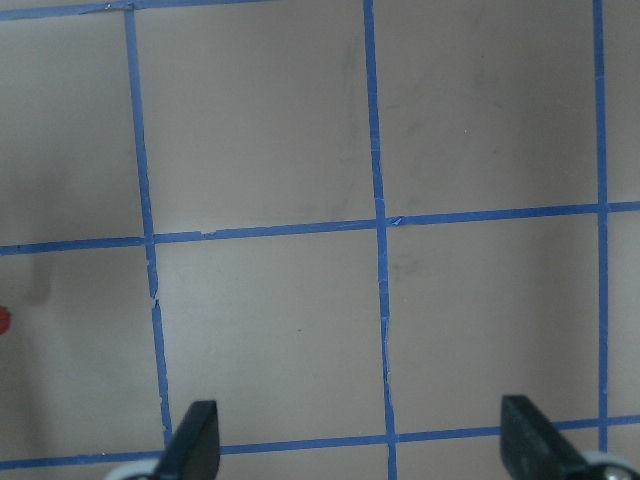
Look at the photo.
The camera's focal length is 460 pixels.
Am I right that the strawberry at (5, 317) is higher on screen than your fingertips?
yes

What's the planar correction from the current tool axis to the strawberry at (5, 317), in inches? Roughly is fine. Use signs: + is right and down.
(-11, 1)

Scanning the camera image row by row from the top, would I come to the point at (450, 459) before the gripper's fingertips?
no

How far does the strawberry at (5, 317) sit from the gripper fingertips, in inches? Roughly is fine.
14

